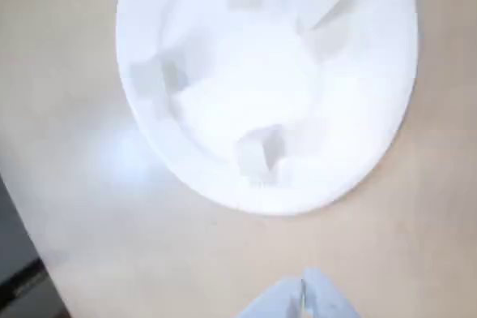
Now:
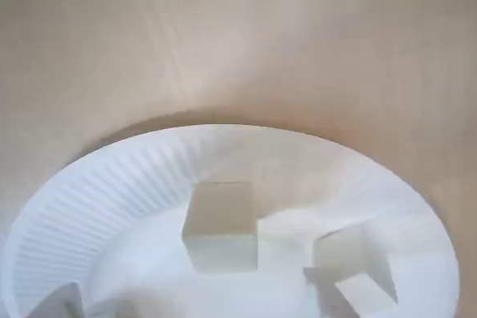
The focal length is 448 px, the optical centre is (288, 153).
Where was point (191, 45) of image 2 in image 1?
out of view
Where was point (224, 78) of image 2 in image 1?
out of view
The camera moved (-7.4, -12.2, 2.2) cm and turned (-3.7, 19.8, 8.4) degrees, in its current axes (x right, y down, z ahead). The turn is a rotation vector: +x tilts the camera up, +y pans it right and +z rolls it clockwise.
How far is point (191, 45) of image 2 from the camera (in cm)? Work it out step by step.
Same point in image 1: out of view, so can't triangulate
Depth ≈ 12.2 cm
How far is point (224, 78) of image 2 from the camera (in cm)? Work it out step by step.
Same point in image 1: out of view, so can't triangulate
Depth ≈ 12.7 cm
